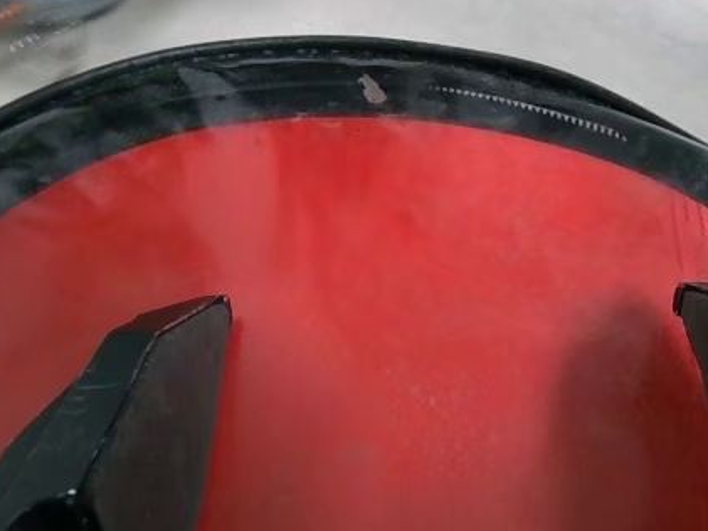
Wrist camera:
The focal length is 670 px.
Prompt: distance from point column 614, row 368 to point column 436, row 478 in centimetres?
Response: ~3.3 centimeters

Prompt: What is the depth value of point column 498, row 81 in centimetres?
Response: ~13.2 centimeters

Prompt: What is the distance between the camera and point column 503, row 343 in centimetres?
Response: ~10.7 centimeters

